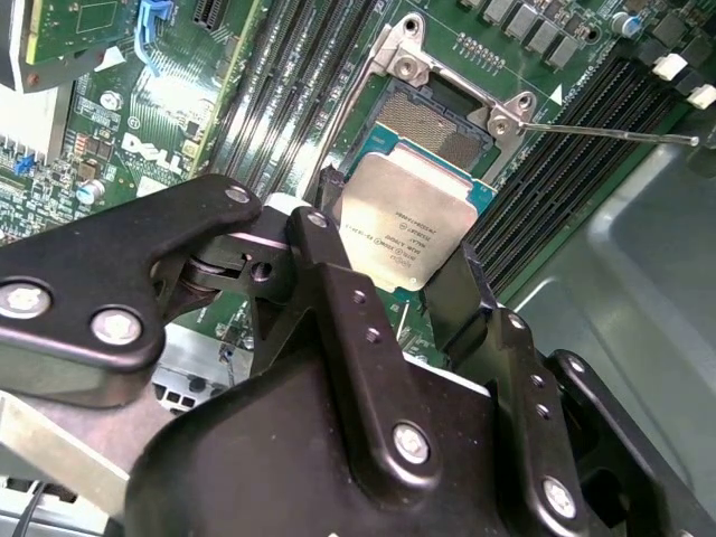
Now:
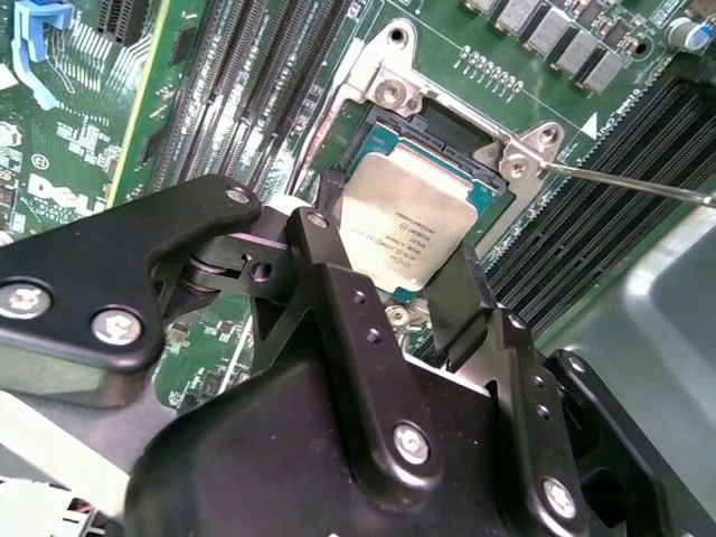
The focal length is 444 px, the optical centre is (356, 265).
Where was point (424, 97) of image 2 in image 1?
[430, 72]
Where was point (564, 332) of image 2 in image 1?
[541, 271]
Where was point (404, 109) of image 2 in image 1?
[415, 80]
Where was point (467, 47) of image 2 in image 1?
[462, 34]
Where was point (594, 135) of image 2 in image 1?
[560, 102]
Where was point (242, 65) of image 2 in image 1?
[294, 47]
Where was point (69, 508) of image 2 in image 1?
hidden
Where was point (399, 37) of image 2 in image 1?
[412, 26]
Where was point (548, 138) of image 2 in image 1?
[525, 104]
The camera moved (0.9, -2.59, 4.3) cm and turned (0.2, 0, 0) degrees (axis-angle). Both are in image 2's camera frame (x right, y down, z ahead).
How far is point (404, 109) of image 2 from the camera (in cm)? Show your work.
Match in image 1: (415, 80)
Lens distortion: small
Corrected for the turn = (415, 80) rotated by (-0.2, 0, 0) degrees = (415, 82)
Disparity in y = 82 - 109 = -27 px
Pixels from centre = 82 - 265 = -183 px
Depth = (focal length * move down - pixels from centre * move ahead) / disparity = (444 * (-2.59) - (-183) * 4.3) / (-27) = (-1149.96 - (-786.9)) / (-27) = -363.06 / (-27) = 13.4 cm
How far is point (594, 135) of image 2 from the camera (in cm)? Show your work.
Match in image 1: (560, 102)
Lens distortion: small
Corrected for the turn = (560, 102) rotated by (-0.2, 0, 0) degrees = (560, 104)
Disparity in x = 560 - 594 = -34 px
Pixels from centre = 560 - 356 = 204 px
Depth = (focal length * move right - pixels from centre * move ahead) / disparity = (444 * 0.9 - 204 * 4.3) / (-34) = (399.6 - 877.2) / (-34) = -477.6 / (-34) = 14.0 cm
